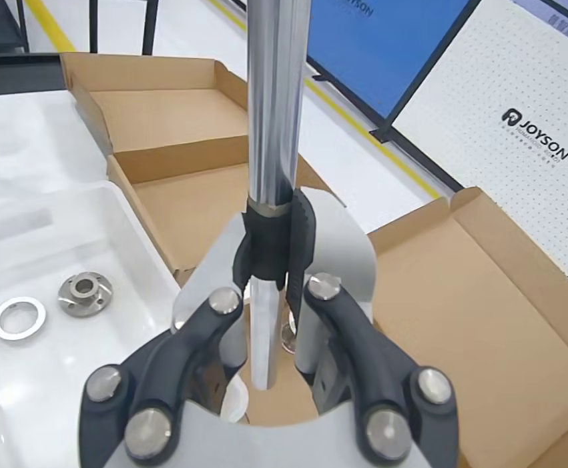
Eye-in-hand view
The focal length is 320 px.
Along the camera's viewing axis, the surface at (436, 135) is 195.6 centimeters out.
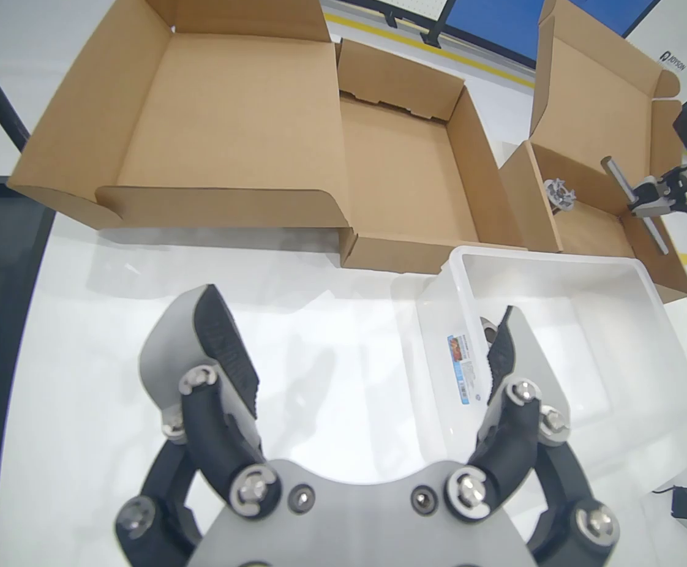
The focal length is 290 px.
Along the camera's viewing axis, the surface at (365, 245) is 29.4 centimeters out.
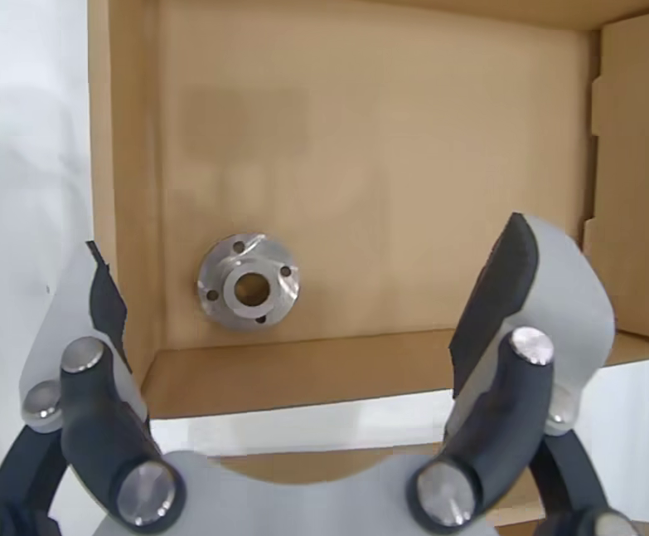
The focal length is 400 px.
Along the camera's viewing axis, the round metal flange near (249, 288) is 22.6 centimeters out.
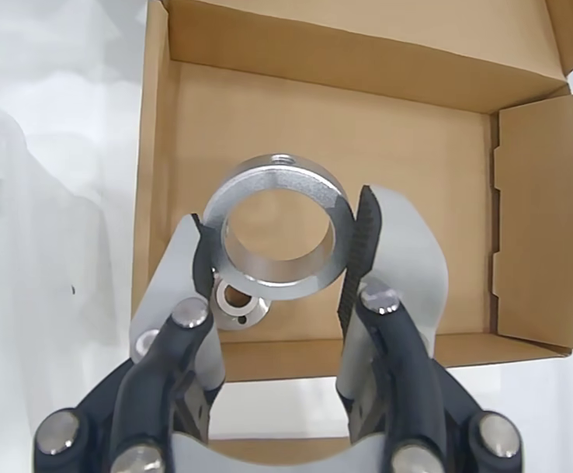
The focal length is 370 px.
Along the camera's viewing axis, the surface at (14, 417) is 24.5 centimeters out.
